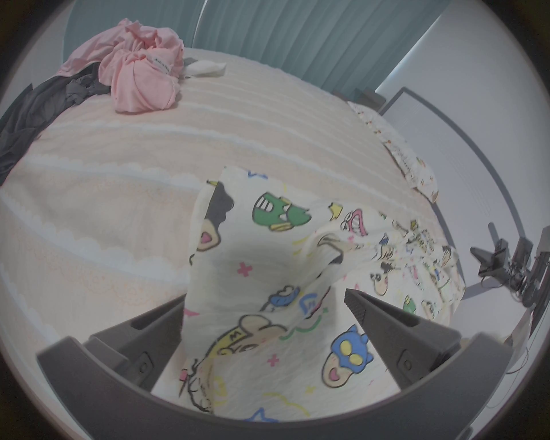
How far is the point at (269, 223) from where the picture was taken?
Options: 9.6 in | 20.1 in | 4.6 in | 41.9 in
4.6 in
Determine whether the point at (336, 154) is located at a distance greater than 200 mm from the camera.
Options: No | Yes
Yes
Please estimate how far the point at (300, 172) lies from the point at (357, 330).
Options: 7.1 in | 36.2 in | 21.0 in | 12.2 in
7.1 in
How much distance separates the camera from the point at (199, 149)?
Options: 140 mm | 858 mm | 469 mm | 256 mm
140 mm
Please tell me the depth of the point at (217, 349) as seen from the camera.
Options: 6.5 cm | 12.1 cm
6.5 cm
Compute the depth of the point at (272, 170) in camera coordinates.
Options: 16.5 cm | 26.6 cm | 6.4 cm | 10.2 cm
16.5 cm
